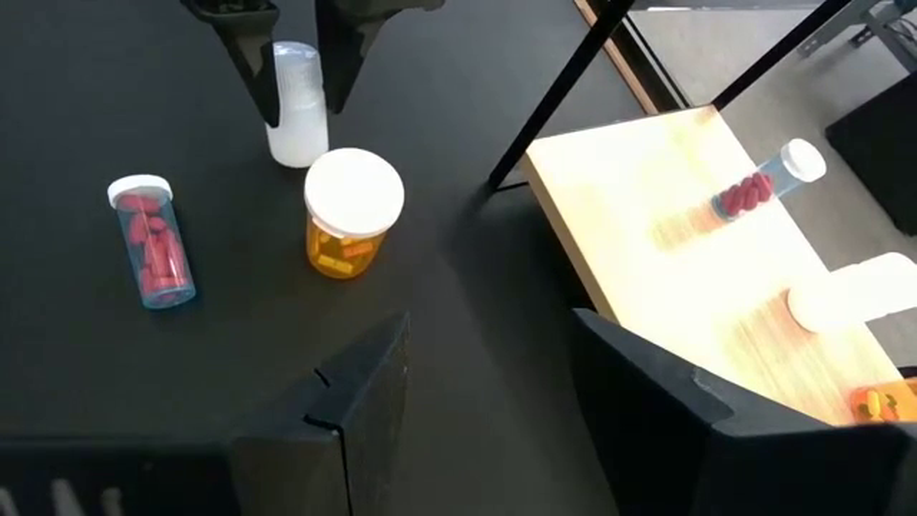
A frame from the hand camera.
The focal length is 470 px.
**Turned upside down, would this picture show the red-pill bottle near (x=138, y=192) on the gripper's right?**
yes

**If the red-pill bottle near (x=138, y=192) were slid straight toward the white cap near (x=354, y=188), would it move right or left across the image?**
right

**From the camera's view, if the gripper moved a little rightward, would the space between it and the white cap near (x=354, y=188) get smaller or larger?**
larger

